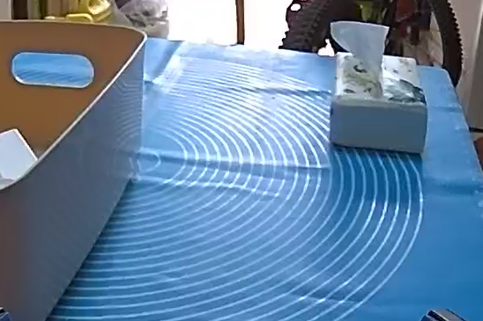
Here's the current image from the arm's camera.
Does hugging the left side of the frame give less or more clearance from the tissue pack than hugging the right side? More
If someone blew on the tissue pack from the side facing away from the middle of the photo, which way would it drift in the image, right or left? Left
